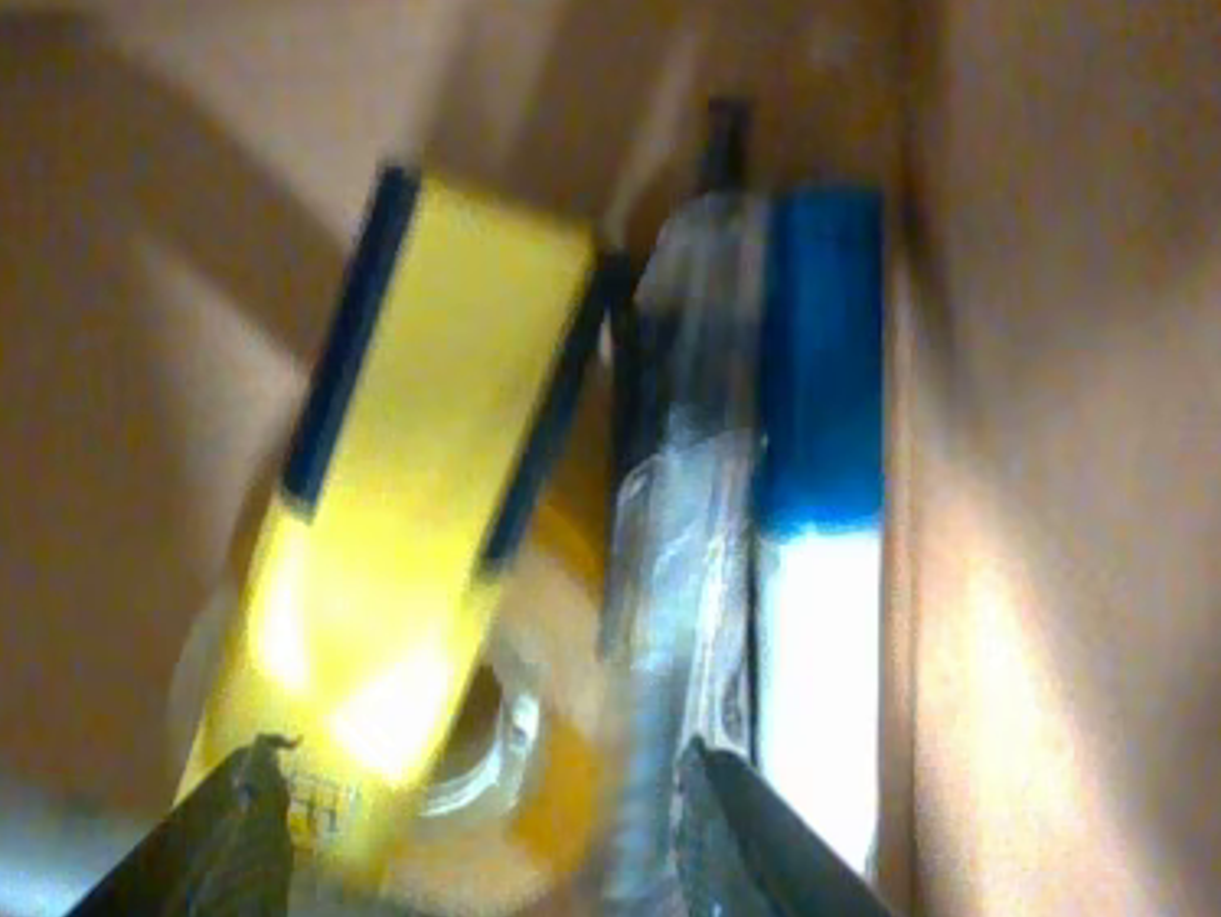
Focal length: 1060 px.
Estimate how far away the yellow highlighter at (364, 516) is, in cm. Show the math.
Real span ≈ 2.2 cm
Endpoints: (277, 487), (503, 563)
Apparent span = √((503 - 277)² + (563 - 487)²) = 238 px
Depth = focal length × real span / apparent span = 1060 × 2.2 / 238 = 9.8 cm
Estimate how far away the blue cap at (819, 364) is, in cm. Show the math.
Real span ≈ 3.7 cm
Endpoints: (819, 187), (819, 527)
Apparent span = 527 - 187 = 340 px
Depth = focal length × real span / apparent span = 1060 × 3.7 / 340 = 11.5 cm
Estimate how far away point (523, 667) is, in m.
0.12
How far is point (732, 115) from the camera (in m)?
0.12
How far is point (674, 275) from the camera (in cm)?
11.3
